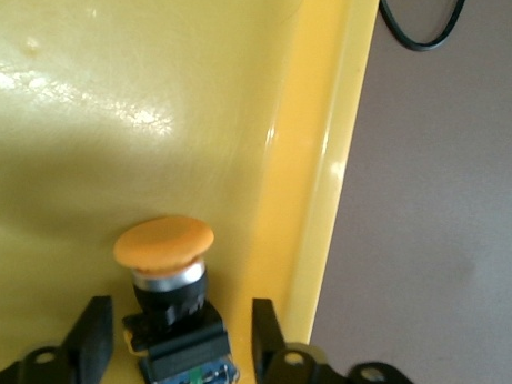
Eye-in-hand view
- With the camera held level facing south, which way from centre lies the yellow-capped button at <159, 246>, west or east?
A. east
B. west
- A
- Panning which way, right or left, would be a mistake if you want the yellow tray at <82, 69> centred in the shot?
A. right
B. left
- A
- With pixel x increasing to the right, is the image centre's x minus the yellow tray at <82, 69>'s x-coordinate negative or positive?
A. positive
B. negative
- A
